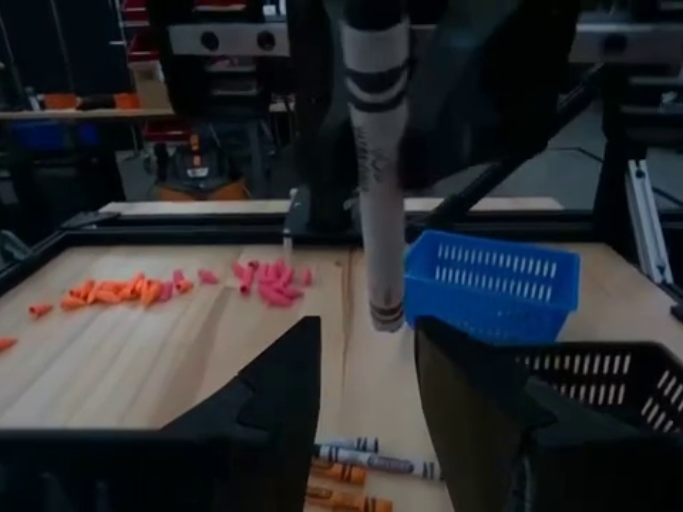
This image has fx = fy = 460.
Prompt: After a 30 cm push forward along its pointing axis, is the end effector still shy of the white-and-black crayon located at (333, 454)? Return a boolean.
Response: false

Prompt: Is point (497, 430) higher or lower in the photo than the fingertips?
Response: lower

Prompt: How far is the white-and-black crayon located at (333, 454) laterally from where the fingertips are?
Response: left by 1.1 cm

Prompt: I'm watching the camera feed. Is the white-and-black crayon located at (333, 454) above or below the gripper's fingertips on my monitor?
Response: below

